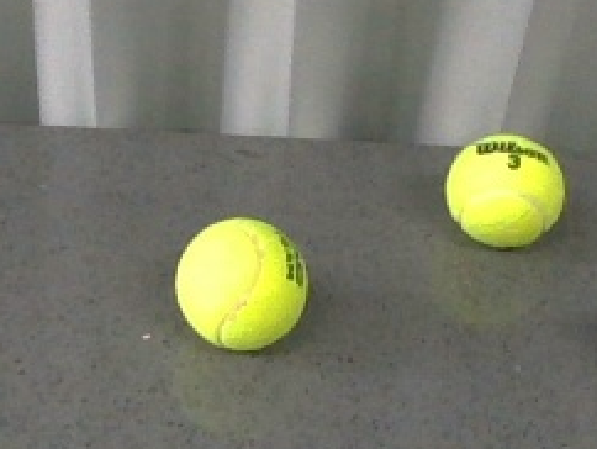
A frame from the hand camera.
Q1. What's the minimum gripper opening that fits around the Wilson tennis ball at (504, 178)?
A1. Best guess: 6.7 centimeters.

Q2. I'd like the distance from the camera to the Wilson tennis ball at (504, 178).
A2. Close to 57.5 centimeters.

